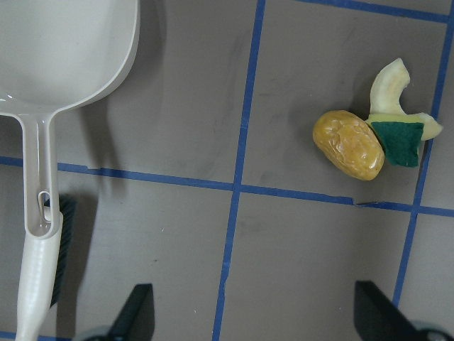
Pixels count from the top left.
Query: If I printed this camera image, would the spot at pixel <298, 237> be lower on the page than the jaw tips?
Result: no
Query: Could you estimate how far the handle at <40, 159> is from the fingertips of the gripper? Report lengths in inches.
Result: 10.9 inches
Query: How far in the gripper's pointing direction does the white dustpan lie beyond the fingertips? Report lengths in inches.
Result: 9.8 inches
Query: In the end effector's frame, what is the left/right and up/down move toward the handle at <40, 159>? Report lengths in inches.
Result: 8.1 inches left and 2.0 inches up
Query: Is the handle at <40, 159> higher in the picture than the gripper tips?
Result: yes
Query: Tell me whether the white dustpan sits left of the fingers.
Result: yes
